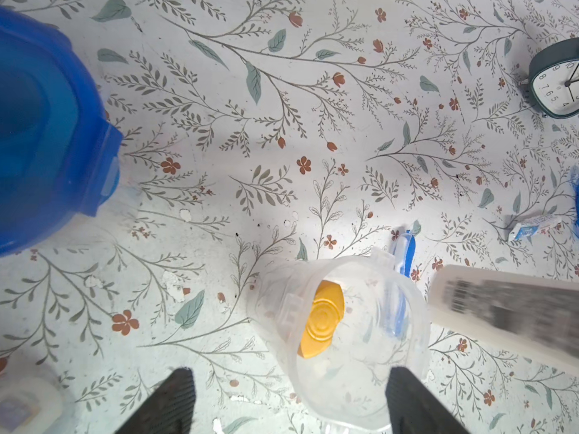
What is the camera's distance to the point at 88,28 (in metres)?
0.238

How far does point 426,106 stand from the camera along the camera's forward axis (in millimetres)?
338

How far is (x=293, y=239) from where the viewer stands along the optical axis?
270mm

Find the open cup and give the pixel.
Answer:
[350,367]

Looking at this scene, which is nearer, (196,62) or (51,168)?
(51,168)

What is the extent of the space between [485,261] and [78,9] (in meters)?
0.479

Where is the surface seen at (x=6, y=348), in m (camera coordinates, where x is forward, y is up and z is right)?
(0.200, -0.087, -0.199)

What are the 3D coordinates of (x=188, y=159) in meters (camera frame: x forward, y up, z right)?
(0.250, 0.047, -0.088)

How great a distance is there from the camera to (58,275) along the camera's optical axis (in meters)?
0.214

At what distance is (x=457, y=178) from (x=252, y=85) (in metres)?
0.264

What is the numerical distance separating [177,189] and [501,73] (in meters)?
0.449

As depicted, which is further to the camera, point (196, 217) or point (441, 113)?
point (441, 113)

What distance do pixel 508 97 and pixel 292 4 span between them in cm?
32.2

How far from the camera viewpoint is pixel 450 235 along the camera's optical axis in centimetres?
33.0

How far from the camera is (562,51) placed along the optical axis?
35.9 centimetres

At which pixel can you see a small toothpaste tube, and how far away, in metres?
[534,228], 0.356 metres

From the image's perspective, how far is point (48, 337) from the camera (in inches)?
8.18

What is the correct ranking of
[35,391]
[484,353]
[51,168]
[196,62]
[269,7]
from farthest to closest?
[484,353] > [269,7] > [196,62] > [35,391] > [51,168]

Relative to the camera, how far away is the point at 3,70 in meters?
0.107
